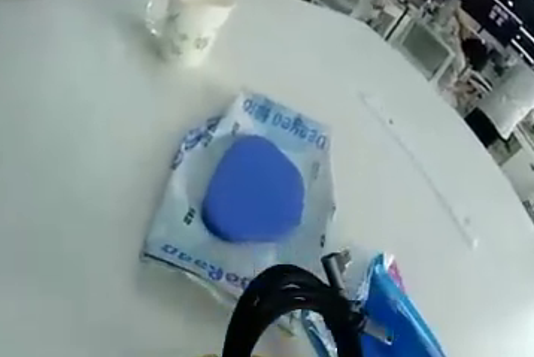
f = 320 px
Smaller in real life: the paper cup or the blue-and-white plastic bag at [178, 242]?
Answer:
the paper cup
With the paper cup as the fixed target, is the blue-and-white plastic bag at [178, 242] moved down or up in the image?
Answer:
up
Right or left? Which way must the blue-and-white plastic bag at [178, 242] be moved for it to appear horizontally centred in the photo?
Answer:
right
